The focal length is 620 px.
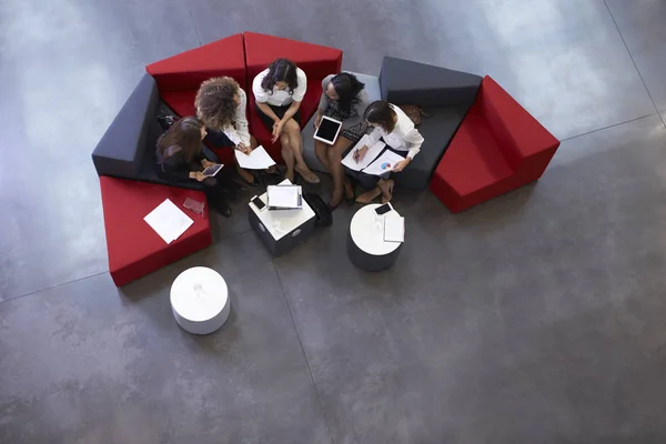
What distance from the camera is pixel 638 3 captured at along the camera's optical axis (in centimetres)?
636

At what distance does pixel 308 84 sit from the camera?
525cm

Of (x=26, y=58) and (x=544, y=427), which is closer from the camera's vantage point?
(x=544, y=427)

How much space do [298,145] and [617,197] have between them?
111 inches

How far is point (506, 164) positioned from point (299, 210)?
178 centimetres

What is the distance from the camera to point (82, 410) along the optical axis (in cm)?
440

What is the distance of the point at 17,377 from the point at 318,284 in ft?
7.45

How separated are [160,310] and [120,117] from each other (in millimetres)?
1490

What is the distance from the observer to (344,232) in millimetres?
5125

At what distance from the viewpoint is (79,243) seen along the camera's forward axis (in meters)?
4.92

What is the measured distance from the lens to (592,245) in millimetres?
5215

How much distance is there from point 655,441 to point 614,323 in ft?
2.92

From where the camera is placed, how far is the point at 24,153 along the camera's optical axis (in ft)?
17.1

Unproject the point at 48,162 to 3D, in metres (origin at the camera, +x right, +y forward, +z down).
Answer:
(-2.37, 5.20, -0.49)

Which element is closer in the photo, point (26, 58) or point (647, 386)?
point (647, 386)

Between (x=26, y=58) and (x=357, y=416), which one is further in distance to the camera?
(x=26, y=58)

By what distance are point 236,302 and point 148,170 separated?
1.21 m

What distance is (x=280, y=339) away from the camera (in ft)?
15.5

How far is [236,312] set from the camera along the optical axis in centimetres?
478

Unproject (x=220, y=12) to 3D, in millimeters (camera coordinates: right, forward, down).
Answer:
(-1074, 5945, -1994)

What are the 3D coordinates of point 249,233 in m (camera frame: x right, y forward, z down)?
(-0.68, 5.06, 0.09)
